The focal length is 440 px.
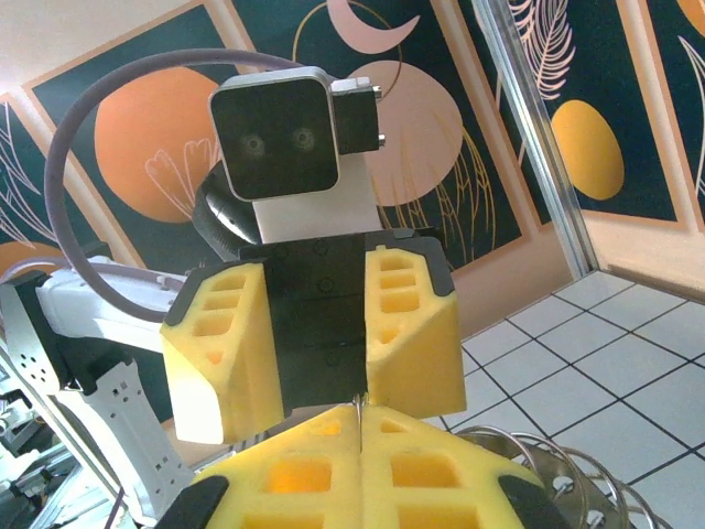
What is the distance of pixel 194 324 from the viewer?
0.123 meters

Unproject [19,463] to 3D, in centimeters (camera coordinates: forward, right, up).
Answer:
(121.8, -94.0, -54.8)

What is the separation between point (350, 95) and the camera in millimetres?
156

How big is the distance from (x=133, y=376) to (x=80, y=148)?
0.468 m

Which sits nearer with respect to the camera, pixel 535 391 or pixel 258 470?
pixel 258 470

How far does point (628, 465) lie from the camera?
450 mm

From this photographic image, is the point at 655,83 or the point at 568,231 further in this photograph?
the point at 568,231

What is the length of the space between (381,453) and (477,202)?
2.684ft

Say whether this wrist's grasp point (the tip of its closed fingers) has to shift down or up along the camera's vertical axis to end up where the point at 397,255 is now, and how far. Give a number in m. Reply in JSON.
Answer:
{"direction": "up", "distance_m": 0.039}

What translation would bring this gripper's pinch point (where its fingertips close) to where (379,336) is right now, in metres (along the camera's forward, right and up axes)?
(0.015, 0.005, 0.018)

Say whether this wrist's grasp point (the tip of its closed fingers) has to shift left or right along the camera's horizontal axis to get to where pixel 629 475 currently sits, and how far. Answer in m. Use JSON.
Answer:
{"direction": "right", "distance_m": 0.282}

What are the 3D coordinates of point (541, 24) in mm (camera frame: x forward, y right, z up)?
(681, 299, 386)

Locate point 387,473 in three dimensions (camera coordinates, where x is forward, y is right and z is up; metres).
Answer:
(0.064, 0.005, -0.030)

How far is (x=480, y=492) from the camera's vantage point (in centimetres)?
5.9

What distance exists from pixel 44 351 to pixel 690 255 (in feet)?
2.629

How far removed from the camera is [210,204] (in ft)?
0.806

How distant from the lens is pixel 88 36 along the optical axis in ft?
2.239

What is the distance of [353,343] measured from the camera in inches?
6.93

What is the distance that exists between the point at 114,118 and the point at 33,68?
5.21 inches

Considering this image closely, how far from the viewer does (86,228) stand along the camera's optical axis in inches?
29.46

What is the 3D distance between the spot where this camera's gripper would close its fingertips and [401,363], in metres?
0.018

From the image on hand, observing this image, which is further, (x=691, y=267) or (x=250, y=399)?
(x=691, y=267)

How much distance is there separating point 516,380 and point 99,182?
0.750 meters

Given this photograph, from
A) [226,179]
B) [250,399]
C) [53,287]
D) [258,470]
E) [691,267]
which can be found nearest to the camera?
[258,470]

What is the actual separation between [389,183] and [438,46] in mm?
253

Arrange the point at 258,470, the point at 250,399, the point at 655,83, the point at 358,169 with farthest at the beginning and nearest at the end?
the point at 655,83 > the point at 358,169 > the point at 250,399 > the point at 258,470

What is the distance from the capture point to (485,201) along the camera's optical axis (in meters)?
0.838
